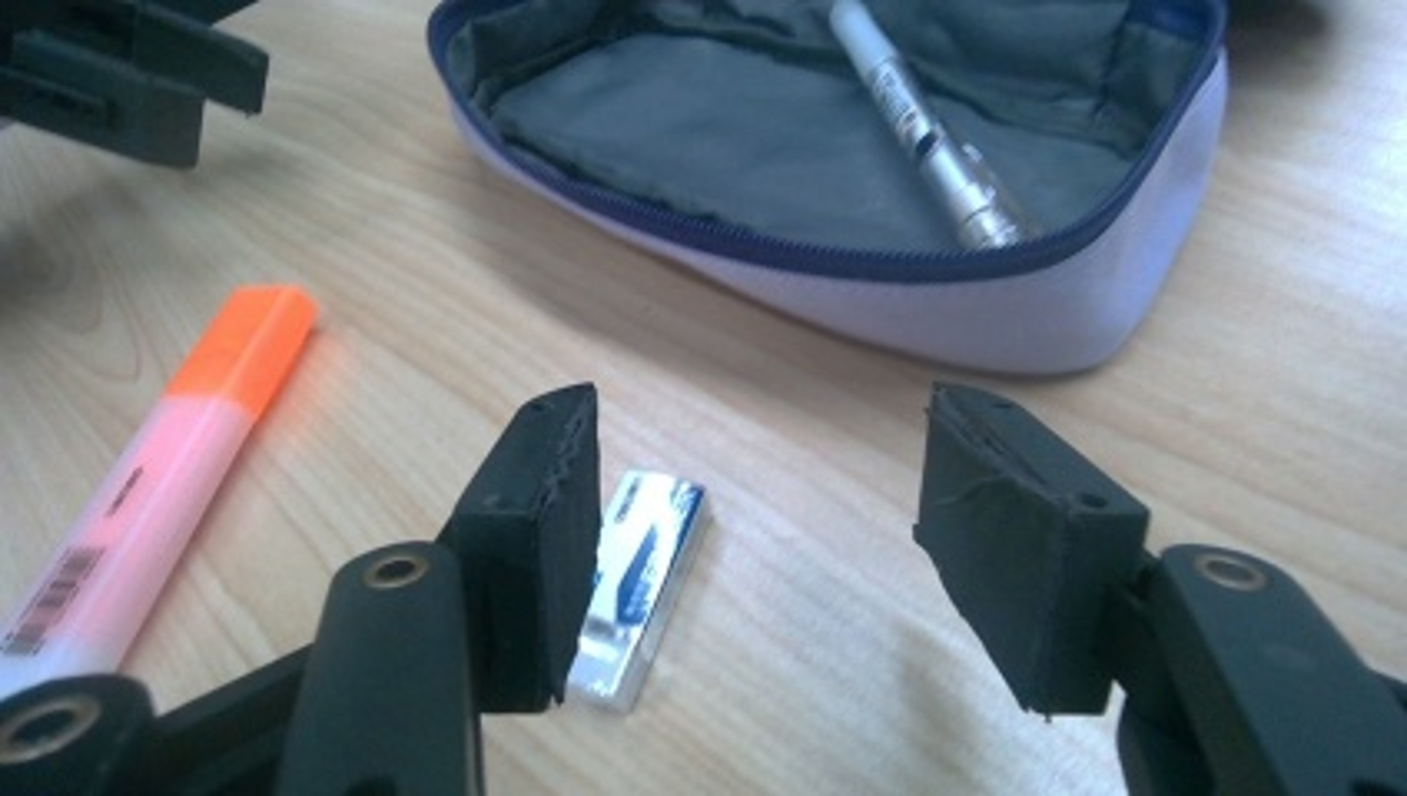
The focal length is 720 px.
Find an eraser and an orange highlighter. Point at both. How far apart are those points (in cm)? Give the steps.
Eraser: pixel (652, 529), depth ≈ 13.9 cm
Orange highlighter: pixel (71, 631), depth ≈ 14.5 cm
Gap in the image plane ≈ 12.0 cm
Depth gap = 14.5 - 13.9 = 0.6 cm
Distance = sqrt(gap in the image plane^2 + depth gap^2) = sqrt(12.0^2 + 0.6^2) = 12.0 cm
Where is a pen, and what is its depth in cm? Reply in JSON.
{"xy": [960, 177], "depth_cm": 17.5}
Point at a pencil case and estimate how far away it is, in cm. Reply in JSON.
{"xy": [681, 114], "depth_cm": 23.4}
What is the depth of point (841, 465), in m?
0.152
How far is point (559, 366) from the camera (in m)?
0.186
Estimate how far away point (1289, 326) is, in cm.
15.4
